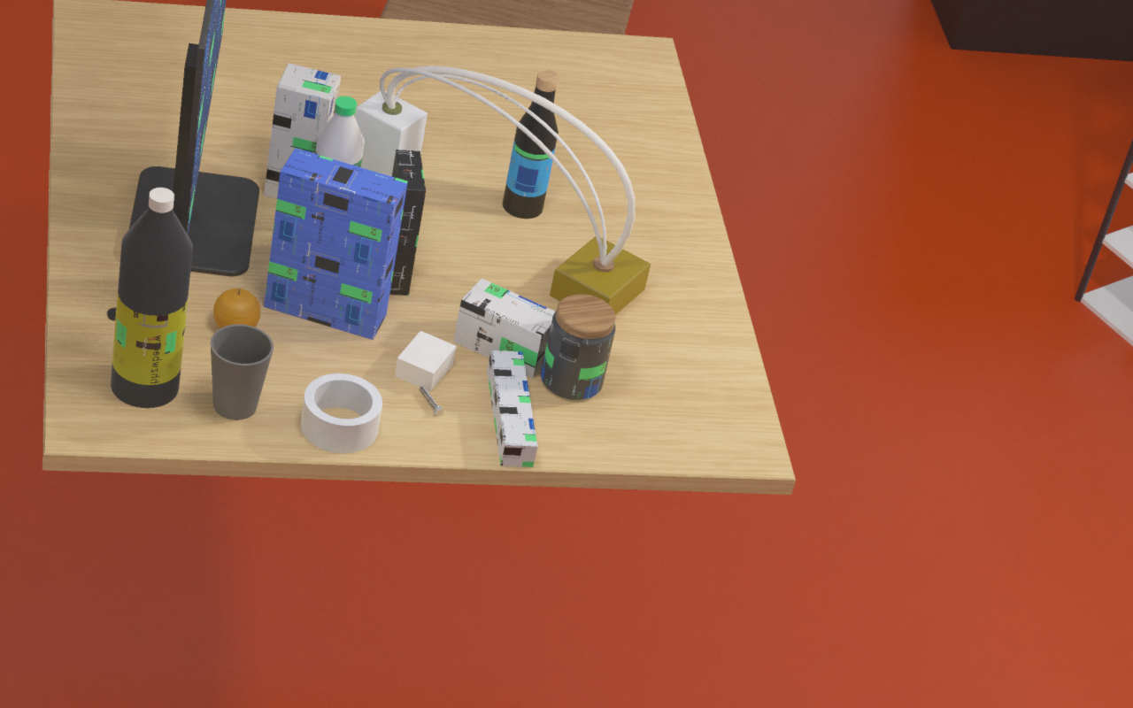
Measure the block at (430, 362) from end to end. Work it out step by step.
Physical size ≈ 6.3 cm
Opposite edges: (403, 351), (447, 370)
Size in the image = √((447 − 403)² + (370 − 351)²) = 48 px
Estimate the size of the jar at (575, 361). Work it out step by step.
Physical size ≈ 14.1 cm
Opposite edges: (567, 398), (590, 295)
Size in the image = √((590 − 567)² + (398 − 295)²) = 106 px
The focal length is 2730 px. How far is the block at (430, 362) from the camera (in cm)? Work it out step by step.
Depth = focal length × physical size ÷ size in the image = 2730 × 6.3 ÷ 48 = 358.3 cm
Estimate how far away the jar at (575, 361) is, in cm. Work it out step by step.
Depth = focal length × physical size ÷ size in the image = 2730 × 14.1 ÷ 106 = 363.1 cm
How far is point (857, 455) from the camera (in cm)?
498.7
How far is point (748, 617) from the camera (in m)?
4.616
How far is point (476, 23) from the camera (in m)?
5.032
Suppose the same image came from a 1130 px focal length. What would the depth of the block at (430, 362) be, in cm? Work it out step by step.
Depth = focal length × physical size ÷ size in the image = 1130 × 6.3 ÷ 48 = 148.3 cm
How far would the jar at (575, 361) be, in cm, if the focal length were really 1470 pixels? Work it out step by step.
Depth = focal length × physical size ÷ size in the image = 1470 × 14.1 ÷ 106 = 195.5 cm
